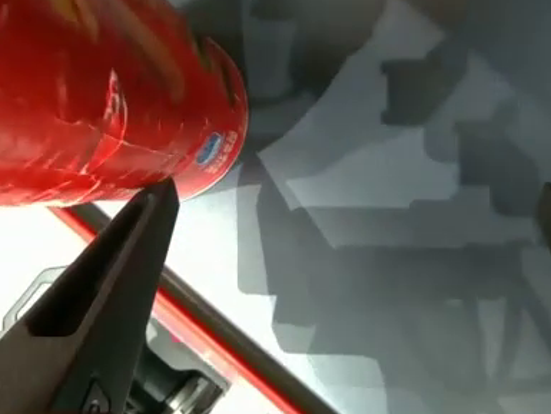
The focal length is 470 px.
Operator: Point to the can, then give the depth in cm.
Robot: x=42, y=111, 7.9 centimetres
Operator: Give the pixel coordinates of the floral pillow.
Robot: floral pillow not found
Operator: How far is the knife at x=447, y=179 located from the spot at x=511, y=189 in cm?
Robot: no knife in this image
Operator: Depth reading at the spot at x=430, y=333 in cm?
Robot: about 18.4 centimetres
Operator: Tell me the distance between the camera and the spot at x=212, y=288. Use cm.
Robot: about 19.5 centimetres
